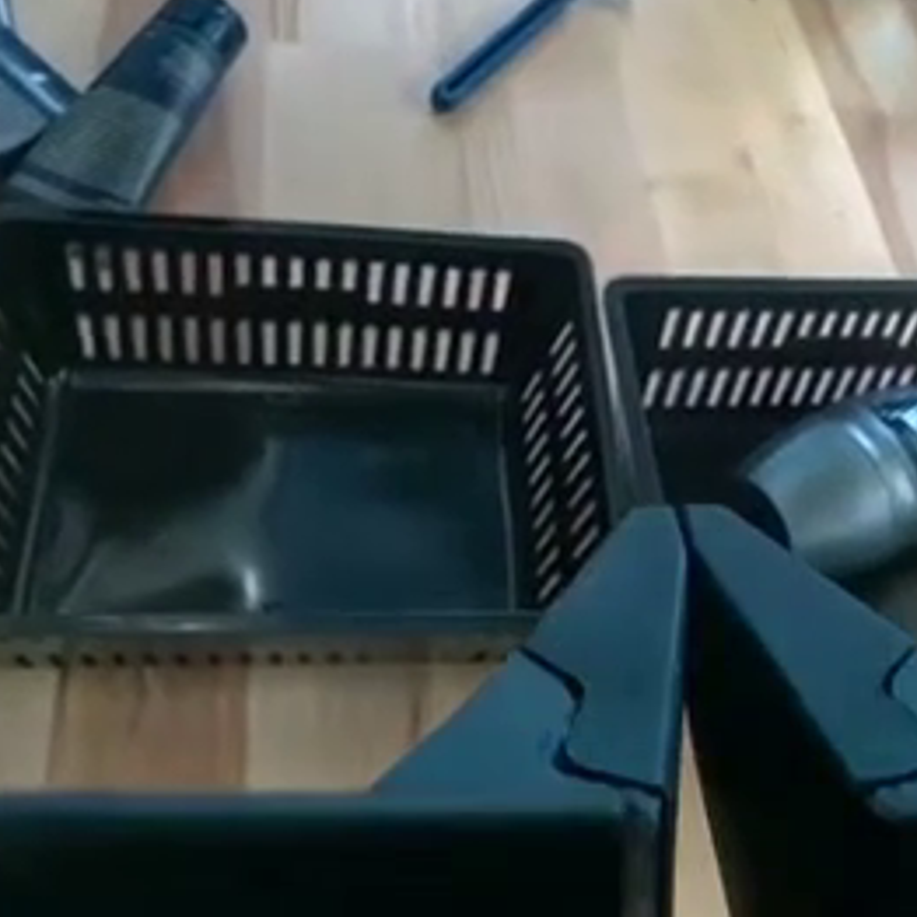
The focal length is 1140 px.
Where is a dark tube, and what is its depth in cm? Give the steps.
Pixel: (99, 159)
Edges: (95, 78), (178, 153)
Size in pixels = √((178 - 95)² + (153 - 78)²) = 112 px
Physical size ≈ 3.6 cm
Distance from the camera = focal length × physical size / size in pixels = 1140 × 3.6 / 112 = 36.6 cm
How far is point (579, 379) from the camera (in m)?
0.289
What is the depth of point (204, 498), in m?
0.295
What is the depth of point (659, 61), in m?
0.451
